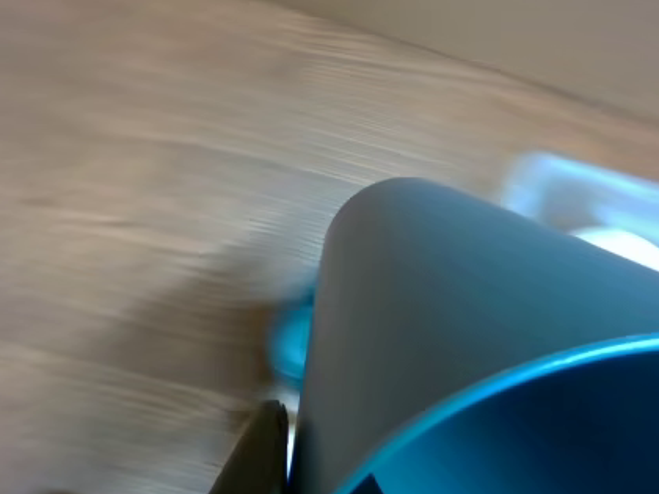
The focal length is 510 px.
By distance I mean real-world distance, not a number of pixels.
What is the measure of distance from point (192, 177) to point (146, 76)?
108 millimetres

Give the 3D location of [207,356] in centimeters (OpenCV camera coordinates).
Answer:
(-10.4, 9.4, 43.1)

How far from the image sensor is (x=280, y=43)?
1.649ft

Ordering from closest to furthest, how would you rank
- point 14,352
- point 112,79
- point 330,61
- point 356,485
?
1. point 356,485
2. point 14,352
3. point 112,79
4. point 330,61

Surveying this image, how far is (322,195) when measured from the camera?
48.2 cm

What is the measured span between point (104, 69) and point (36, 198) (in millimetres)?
135

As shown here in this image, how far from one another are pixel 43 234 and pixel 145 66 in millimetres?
181

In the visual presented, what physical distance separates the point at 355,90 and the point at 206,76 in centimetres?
14.7

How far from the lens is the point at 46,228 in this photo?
421mm

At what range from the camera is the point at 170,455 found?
410 mm

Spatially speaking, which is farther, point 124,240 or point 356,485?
point 124,240

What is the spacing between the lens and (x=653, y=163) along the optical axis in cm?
57.1

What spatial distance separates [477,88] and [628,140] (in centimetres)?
18.0

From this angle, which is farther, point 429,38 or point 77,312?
point 429,38

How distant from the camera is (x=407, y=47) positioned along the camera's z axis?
0.53 meters

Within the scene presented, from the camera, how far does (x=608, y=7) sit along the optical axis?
1.454ft

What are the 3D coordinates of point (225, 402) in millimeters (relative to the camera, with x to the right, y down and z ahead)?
(-89, 131, 427)

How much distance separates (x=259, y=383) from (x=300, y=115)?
0.25 m

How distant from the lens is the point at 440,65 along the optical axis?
53.8cm

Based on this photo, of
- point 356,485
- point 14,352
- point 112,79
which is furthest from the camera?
point 112,79

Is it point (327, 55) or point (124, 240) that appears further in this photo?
point (327, 55)

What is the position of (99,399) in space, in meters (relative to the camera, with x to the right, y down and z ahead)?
(-0.188, 0.124, 0.406)

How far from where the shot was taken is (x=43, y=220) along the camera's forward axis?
1.384 ft
